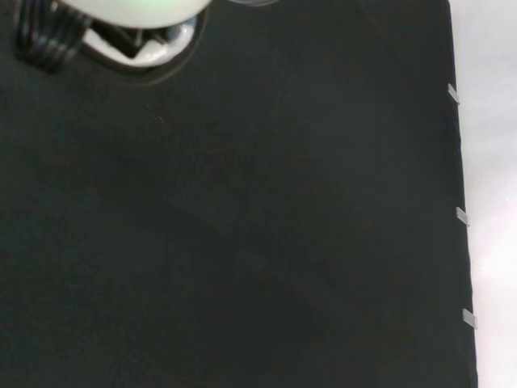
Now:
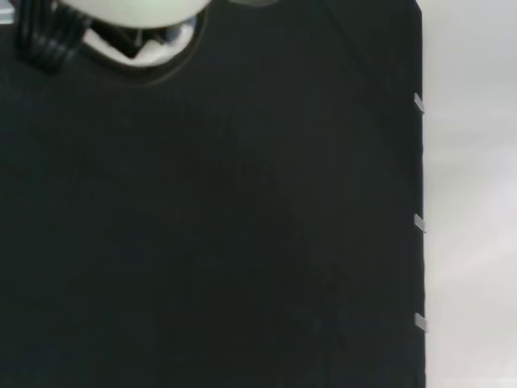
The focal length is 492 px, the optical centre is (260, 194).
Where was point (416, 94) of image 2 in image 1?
[450, 85]
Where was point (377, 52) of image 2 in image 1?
[407, 43]
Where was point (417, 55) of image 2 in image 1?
[448, 45]
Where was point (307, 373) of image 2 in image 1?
[354, 370]
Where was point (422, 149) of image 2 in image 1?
[460, 140]
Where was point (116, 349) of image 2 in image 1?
[161, 344]
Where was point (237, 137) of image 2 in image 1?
[269, 131]
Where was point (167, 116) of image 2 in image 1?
[200, 111]
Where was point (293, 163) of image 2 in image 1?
[328, 156]
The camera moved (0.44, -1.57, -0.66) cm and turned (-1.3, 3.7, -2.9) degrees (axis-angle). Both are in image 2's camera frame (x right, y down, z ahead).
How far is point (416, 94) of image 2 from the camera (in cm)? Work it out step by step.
Match in image 1: (450, 85)
Lens distortion: small
With the camera's turn undone = (450, 85) rotated by (1.3, -3.7, 2.9) degrees = (421, 85)
Parallax in y = 85 − 94 = -9 px, too small to triangulate
Depth ≈ 92.4 cm
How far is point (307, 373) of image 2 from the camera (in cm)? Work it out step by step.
Match in image 1: (354, 370)
Lens distortion: small
With the camera's turn undone = (354, 370) rotated by (1.3, -3.7, 2.9) degrees = (312, 360)
Parallax in y = 360 − 373 = -13 px
Pixels from centre = 360 − 194 = 166 px
Depth = (focal length × move down − pixels from centre × move ahead) ÷ parallax = (492 × (-1.57) − 166 × (-0.66)) ÷ (-13) = (-772.44 − (-109.56)) ÷ (-13) = -662.88 ÷ (-13) = 51.0 cm
